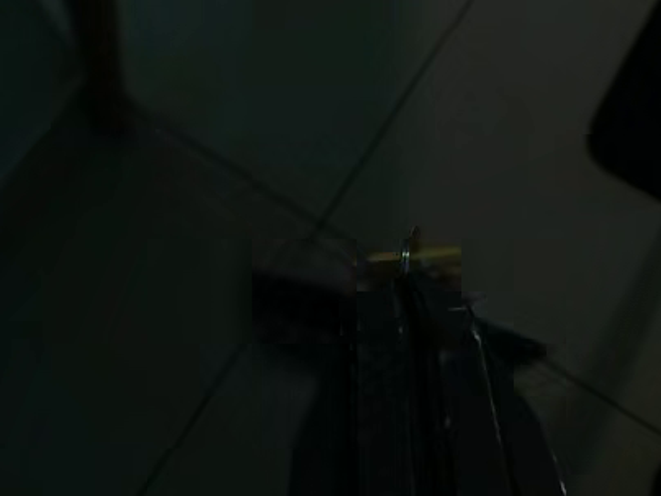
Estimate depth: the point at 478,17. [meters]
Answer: 0.790 meters.
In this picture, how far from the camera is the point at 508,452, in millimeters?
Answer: 72 millimeters.
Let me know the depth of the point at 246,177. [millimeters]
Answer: 764 millimeters.
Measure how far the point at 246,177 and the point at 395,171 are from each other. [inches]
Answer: 6.8 inches.
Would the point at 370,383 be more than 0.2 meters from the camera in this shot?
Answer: No.
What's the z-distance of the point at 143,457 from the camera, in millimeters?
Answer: 719 millimeters.
